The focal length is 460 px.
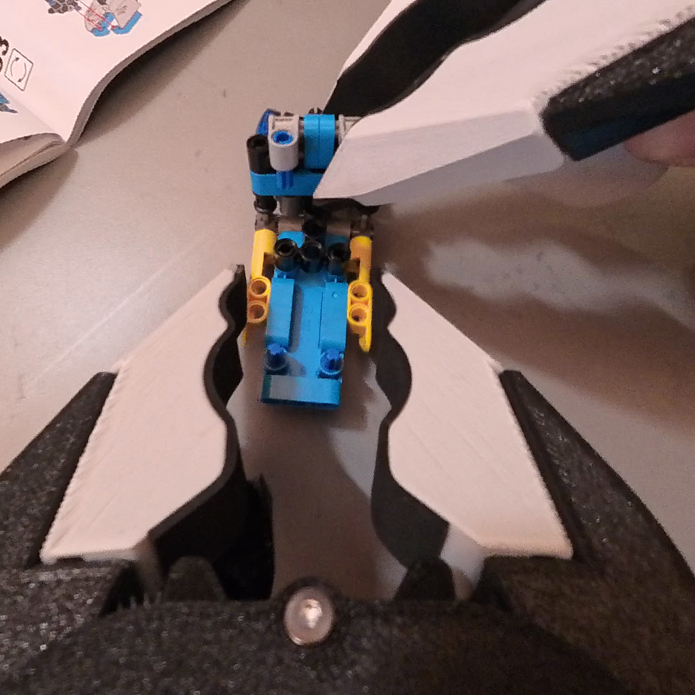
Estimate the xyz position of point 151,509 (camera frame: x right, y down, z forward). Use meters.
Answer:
(-0.029, 0.023, 0.066)

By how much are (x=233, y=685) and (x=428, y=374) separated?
61 mm

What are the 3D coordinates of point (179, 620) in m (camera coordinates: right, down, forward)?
(-0.019, 0.030, 0.052)

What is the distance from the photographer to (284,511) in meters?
0.145

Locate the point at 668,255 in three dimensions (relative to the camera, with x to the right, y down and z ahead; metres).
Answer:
(0.116, -0.034, 0.175)

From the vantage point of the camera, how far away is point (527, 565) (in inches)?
2.55

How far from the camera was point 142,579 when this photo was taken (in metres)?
0.063

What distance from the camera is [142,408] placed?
82mm

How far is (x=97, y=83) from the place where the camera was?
0.506ft

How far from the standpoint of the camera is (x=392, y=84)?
0.111 metres

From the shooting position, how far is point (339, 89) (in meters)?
0.113

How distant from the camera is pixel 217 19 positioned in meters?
0.180

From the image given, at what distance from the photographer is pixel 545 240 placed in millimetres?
172
